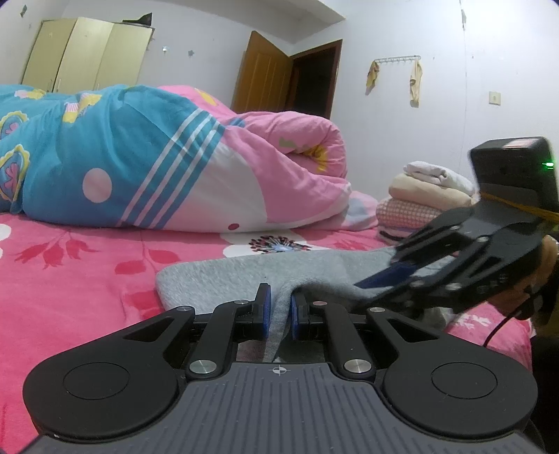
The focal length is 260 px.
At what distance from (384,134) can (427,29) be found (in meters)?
1.023

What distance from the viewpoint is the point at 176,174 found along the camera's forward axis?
401 millimetres

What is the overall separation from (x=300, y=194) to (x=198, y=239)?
0.225m

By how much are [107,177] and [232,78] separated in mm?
2601

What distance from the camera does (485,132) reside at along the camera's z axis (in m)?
1.166

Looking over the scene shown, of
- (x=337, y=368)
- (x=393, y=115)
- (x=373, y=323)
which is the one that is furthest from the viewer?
(x=393, y=115)

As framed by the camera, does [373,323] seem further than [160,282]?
No

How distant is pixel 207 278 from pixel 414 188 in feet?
1.880

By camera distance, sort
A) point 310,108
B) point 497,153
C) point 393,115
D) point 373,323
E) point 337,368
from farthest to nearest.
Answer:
point 310,108
point 393,115
point 497,153
point 373,323
point 337,368

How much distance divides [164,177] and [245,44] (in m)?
2.823

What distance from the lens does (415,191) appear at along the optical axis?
61.6 centimetres

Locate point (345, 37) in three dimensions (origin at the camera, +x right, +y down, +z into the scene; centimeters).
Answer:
(64.7, -192.9, 204.1)

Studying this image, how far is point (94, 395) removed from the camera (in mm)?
39

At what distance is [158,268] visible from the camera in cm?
33.1

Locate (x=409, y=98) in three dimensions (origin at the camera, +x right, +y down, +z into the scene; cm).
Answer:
(94.6, -96.7, 158.7)

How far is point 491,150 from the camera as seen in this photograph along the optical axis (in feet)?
0.503

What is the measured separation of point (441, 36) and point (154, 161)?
7.022 feet

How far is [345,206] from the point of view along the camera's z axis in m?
0.746

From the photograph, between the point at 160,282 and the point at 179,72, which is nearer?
the point at 160,282

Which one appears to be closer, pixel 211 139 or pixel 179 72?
pixel 211 139

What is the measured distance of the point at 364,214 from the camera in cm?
84.5

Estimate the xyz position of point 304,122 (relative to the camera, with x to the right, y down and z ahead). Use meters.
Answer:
(0.067, -0.302, 0.694)

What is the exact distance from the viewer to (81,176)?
33.8cm
